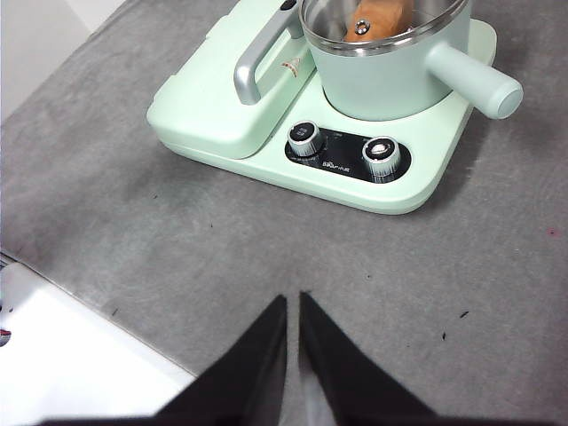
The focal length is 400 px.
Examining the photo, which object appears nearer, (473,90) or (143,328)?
(473,90)

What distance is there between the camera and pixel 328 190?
396 millimetres

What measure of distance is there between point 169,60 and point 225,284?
1.569 feet

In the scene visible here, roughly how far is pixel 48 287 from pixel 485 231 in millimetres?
505

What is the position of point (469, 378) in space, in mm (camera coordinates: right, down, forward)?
(138, 130, 312)

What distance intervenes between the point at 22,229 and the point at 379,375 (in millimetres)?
646

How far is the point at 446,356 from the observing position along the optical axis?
325 millimetres

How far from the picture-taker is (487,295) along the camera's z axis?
0.341 metres

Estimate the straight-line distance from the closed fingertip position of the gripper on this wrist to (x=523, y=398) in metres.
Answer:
0.265

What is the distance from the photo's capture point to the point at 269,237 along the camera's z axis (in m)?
0.443

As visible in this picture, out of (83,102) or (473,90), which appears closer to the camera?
(473,90)

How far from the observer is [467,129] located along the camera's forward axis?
1.451 ft

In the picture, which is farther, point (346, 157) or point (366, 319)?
point (346, 157)

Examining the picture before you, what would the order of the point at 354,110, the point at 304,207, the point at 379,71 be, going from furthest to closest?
the point at 304,207
the point at 354,110
the point at 379,71

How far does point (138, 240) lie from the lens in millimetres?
499

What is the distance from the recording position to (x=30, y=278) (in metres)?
0.520

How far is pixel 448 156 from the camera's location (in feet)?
1.235

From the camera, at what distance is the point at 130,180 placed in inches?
22.42

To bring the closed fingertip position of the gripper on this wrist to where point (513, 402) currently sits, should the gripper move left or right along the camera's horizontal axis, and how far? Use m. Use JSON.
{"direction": "right", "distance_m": 0.163}

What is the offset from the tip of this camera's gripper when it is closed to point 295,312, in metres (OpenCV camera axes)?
(0.004, 0.068, 0.262)

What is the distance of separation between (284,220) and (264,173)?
0.058 m

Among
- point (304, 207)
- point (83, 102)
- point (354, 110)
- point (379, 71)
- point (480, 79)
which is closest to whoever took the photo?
point (480, 79)

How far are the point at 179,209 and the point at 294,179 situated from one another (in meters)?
0.175

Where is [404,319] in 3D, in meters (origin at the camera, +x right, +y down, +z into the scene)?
(0.099, 0.094, 0.352)

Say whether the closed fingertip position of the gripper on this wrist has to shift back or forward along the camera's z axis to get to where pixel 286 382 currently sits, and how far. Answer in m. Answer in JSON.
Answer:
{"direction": "forward", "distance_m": 0.229}

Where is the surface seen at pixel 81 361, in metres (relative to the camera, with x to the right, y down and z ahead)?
(-0.223, 0.159, 0.427)

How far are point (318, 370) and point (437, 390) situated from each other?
276 millimetres
